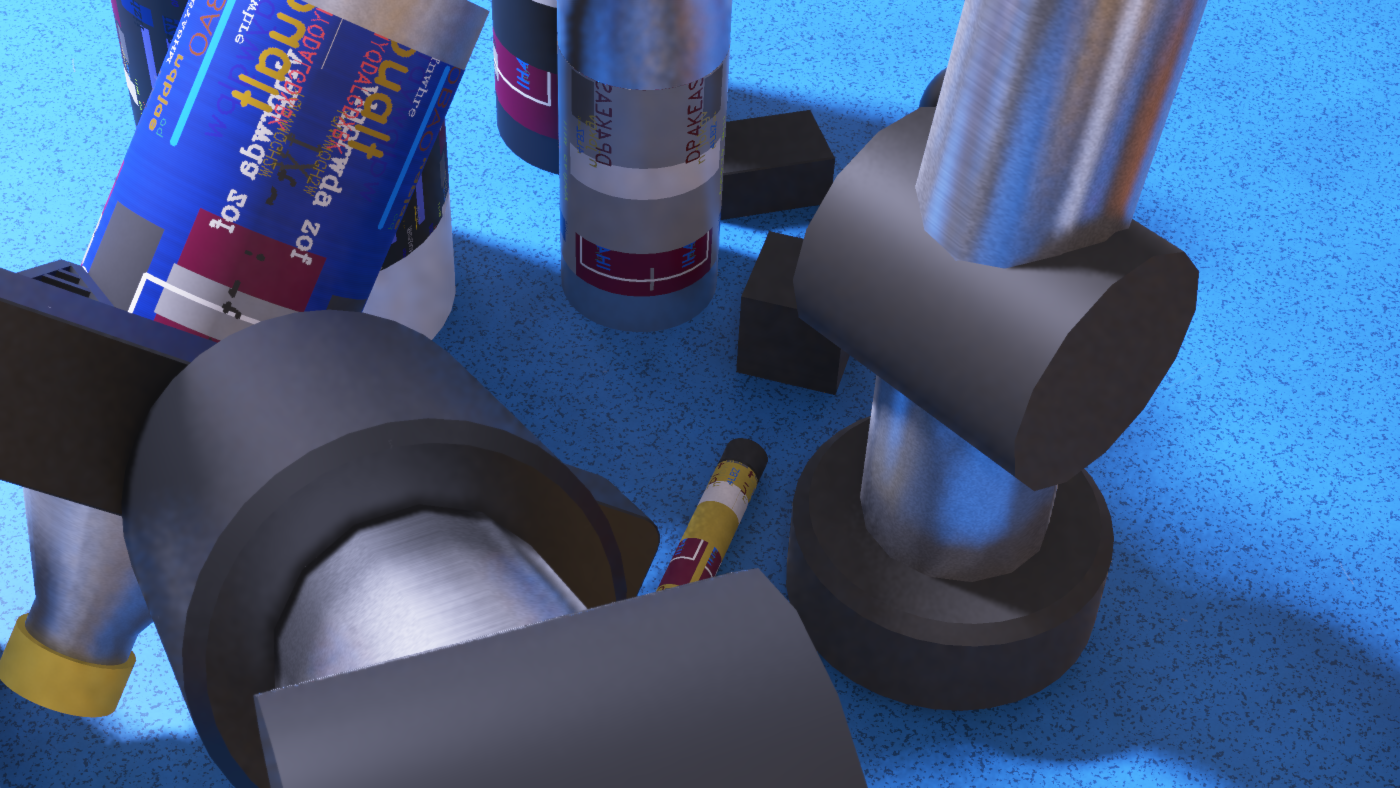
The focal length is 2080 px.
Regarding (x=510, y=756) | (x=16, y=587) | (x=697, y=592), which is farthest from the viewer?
(x=16, y=587)

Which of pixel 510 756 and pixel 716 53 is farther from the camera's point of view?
pixel 716 53

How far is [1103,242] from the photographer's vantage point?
0.461 metres

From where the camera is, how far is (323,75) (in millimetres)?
459

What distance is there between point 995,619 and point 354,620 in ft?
0.858

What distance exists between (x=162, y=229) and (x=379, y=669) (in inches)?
9.28

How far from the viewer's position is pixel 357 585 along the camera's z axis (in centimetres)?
30.1

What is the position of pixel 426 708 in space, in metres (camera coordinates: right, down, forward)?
(-0.032, 0.037, 0.245)

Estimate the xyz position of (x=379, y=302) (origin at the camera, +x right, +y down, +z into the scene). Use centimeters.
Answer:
(-9.4, -2.7, 60.8)

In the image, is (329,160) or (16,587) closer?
(329,160)

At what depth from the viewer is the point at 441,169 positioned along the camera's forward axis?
60.8cm

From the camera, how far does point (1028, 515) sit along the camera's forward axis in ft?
1.709

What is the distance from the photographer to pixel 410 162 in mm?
482

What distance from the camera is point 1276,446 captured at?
0.619 meters

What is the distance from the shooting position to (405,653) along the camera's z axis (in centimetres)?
27.9

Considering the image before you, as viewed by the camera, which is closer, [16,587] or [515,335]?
[16,587]

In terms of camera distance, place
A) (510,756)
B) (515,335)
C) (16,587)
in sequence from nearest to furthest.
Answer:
(510,756) → (16,587) → (515,335)

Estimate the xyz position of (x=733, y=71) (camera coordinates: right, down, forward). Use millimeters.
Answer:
(12, -115, 742)

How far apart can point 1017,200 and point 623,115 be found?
0.166 metres

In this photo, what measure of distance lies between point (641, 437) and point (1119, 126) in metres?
0.214

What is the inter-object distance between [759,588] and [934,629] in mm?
266

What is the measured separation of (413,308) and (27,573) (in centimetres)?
13.4

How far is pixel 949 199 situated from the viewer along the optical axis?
462 millimetres
